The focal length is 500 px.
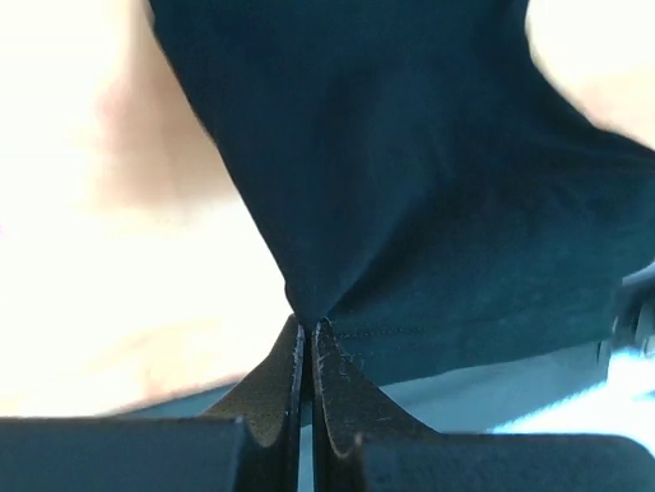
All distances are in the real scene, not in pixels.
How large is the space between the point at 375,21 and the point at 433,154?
0.08 meters

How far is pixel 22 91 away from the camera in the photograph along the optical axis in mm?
214

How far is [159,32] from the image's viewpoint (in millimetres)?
230

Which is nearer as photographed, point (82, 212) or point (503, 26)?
point (82, 212)

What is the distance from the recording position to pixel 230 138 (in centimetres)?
25.2

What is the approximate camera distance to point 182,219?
0.26m

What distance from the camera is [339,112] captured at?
0.896 ft

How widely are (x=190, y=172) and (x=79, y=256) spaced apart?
0.227 feet

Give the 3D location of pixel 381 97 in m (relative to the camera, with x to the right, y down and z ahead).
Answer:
(0.030, -0.082, 0.280)

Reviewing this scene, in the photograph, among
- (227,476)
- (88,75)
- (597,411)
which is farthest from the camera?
(597,411)

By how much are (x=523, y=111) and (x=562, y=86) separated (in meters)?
0.04

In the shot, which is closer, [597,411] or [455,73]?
[455,73]

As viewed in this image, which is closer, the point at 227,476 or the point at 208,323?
the point at 227,476

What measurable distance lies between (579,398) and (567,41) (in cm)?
30.4

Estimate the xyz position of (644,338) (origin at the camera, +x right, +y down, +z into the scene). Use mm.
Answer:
(291, 85, 459)

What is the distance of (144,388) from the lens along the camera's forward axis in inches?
10.87

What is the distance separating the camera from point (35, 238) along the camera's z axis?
9.12 inches

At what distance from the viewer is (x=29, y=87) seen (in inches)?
8.45

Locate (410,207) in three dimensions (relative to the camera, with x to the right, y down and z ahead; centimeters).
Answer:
(4.9, -2.3, 29.5)

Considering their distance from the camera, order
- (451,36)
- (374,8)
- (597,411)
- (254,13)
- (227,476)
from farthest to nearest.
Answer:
(597,411) → (451,36) → (374,8) → (254,13) → (227,476)

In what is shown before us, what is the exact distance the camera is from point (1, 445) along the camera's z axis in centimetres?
3.1

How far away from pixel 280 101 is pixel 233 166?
0.137 ft

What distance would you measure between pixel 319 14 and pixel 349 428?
234mm
